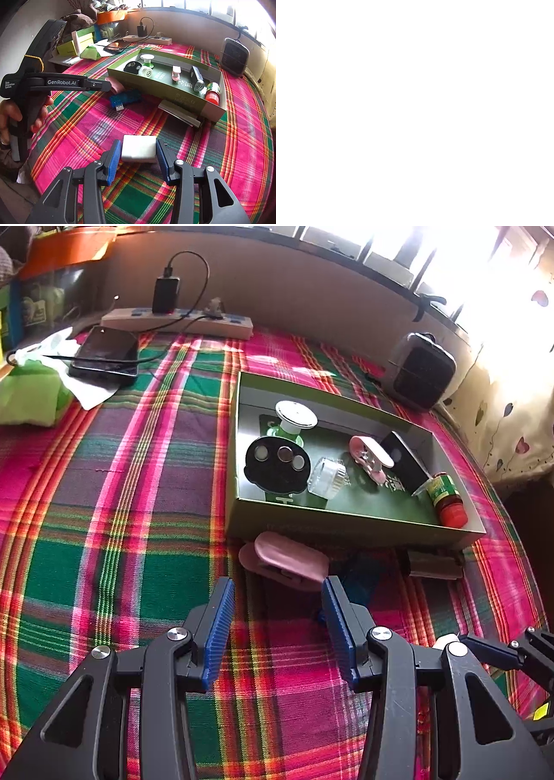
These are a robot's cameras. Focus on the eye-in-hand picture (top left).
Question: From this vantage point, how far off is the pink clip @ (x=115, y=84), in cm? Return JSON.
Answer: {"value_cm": 19}

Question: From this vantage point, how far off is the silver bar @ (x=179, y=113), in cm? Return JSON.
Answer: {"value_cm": 16}

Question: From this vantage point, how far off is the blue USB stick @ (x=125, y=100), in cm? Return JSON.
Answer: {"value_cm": 18}

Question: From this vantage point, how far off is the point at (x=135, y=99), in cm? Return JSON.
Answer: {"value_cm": 18}

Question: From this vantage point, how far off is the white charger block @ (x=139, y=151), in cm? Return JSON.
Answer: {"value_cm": 12}

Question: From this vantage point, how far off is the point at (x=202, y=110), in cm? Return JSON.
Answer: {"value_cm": 15}

